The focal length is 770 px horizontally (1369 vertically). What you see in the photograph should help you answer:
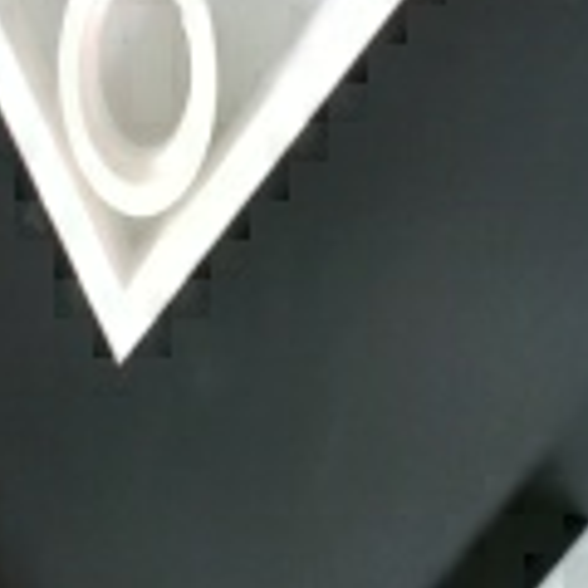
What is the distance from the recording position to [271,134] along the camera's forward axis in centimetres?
16.3

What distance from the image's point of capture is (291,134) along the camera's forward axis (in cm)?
16.4

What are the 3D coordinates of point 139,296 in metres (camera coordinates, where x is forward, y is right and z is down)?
(0.163, -0.033, 0.000)

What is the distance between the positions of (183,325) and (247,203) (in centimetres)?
2.4

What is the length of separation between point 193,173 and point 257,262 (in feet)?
0.124

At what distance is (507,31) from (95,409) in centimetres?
11.6

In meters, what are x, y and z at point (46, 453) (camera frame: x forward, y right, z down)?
(0.198, -0.065, 0.024)

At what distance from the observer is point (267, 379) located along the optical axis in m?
0.203

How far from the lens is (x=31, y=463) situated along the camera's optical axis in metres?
0.198

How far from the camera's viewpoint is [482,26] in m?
0.197

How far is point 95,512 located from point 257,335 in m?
0.051

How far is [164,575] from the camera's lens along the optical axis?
0.681 ft

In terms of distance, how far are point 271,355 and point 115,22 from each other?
2.43 inches

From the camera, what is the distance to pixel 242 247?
0.196 meters

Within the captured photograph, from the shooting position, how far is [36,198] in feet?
0.617

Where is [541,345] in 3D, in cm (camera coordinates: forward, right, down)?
(21.1, 6.5, 0.8)

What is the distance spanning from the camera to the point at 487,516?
0.217m
